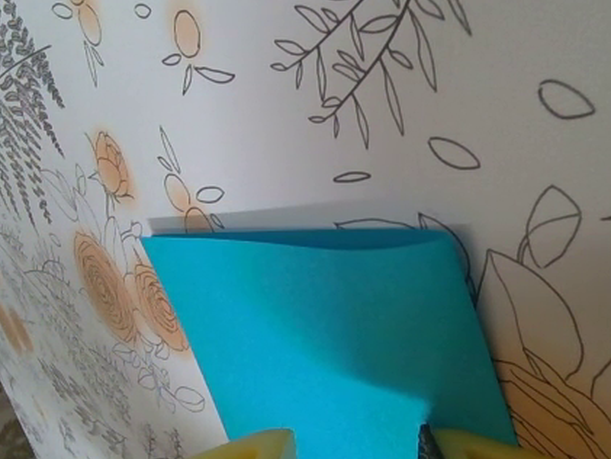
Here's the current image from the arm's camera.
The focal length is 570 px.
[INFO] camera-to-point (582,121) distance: 5.5 cm
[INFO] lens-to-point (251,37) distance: 8.9 cm
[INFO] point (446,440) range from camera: 8.0 cm
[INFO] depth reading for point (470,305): 7.3 cm
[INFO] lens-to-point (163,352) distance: 17.2 cm
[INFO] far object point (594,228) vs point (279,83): point (279,83)
